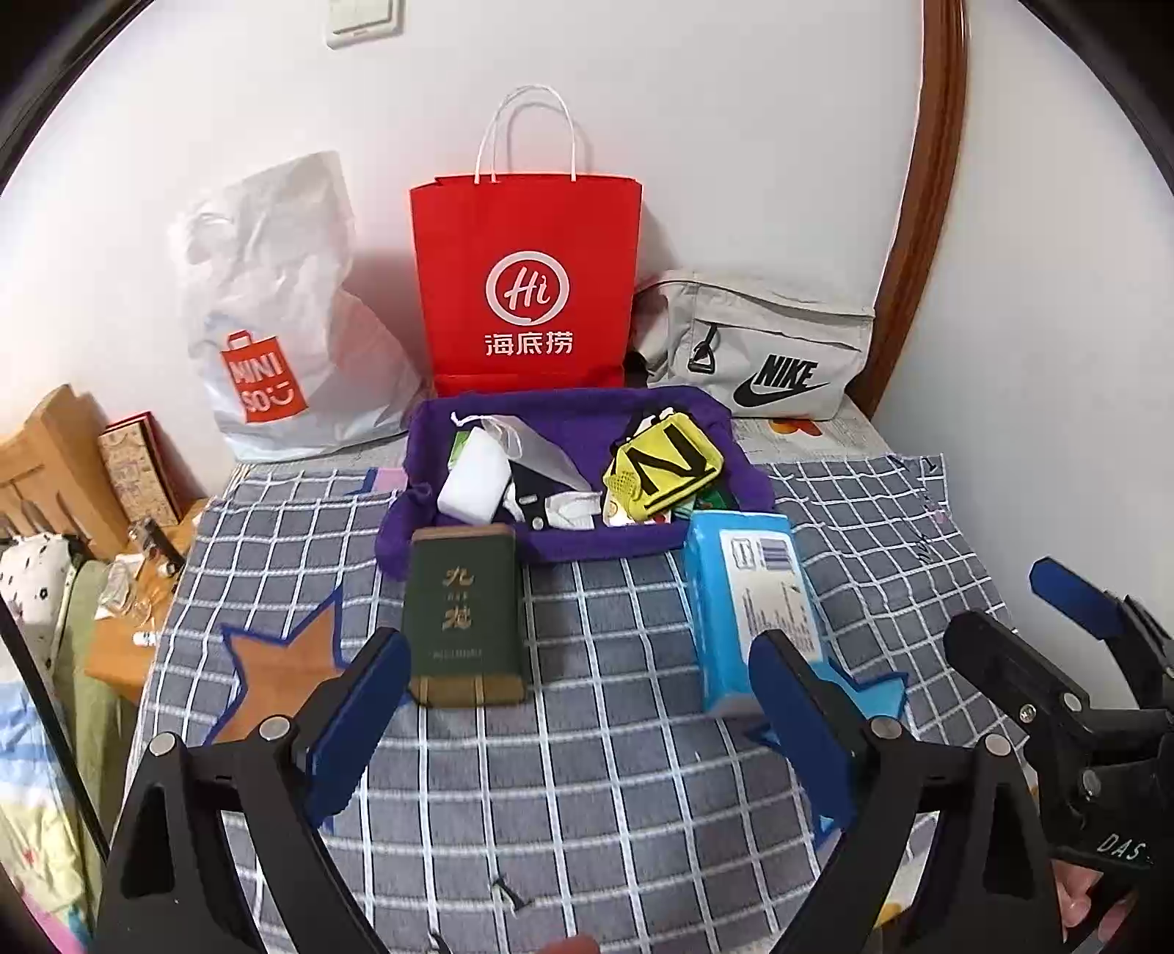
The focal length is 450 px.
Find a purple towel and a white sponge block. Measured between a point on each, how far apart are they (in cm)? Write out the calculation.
Purple towel: pixel (585, 422), depth ≈ 51.4 cm
White sponge block: pixel (470, 494), depth ≈ 38.1 cm
Gap in the image plane ≈ 13.3 cm
Depth gap = 51.4 - 38.1 = 13.3 cm
Straight-line distance = √(gap in the image plane² + depth gap²) = √(13.3² + 13.3²) = 18.8 cm
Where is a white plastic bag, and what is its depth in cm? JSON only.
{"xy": [299, 365], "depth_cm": 34.5}
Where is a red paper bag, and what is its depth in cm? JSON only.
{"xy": [523, 263], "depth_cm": 40.0}
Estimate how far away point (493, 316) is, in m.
0.441
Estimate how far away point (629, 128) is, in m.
0.391
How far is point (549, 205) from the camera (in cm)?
36.0
